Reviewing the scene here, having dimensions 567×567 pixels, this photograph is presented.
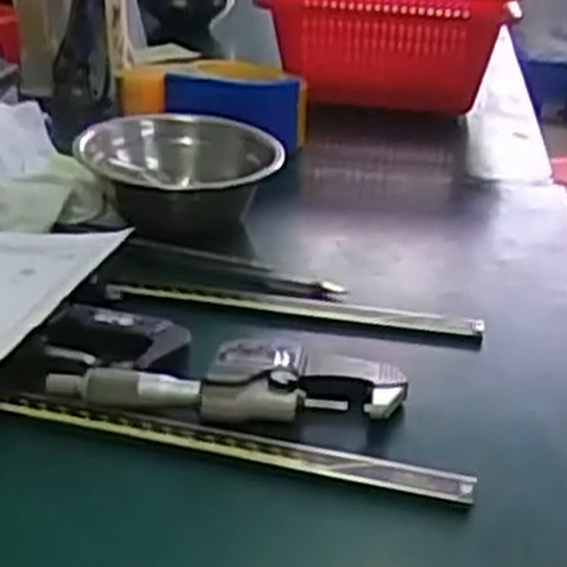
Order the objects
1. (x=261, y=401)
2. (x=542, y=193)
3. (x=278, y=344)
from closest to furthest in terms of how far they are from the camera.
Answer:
(x=261, y=401) → (x=278, y=344) → (x=542, y=193)

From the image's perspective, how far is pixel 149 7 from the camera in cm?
106.1

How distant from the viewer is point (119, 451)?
42.7cm

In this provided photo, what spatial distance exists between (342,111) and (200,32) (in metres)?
0.35

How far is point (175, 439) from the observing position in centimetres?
42.7

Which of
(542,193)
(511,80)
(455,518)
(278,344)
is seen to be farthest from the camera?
(511,80)

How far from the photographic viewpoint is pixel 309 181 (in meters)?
0.73

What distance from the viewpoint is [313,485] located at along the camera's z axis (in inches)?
15.82

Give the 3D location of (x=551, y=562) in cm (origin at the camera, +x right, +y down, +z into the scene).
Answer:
(10.3, 10.7, 36.9)

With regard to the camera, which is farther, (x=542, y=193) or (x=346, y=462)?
(x=542, y=193)

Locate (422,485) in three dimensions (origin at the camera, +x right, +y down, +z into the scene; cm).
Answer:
(5.8, 8.3, 40.1)

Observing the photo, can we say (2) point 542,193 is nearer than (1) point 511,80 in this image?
Yes

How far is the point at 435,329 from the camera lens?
0.53 m

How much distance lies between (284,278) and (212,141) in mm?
147

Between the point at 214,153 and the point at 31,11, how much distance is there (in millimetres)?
311

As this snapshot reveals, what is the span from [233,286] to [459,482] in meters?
0.21

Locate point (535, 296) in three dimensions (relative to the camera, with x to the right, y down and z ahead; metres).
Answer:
(0.148, 0.007, 0.572)

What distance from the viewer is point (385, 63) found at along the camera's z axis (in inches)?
33.37

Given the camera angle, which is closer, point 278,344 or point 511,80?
point 278,344

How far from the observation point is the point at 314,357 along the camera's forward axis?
47.8 cm

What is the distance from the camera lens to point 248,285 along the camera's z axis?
22.39 inches

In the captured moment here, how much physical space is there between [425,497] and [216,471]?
0.289 feet

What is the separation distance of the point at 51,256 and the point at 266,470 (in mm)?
186
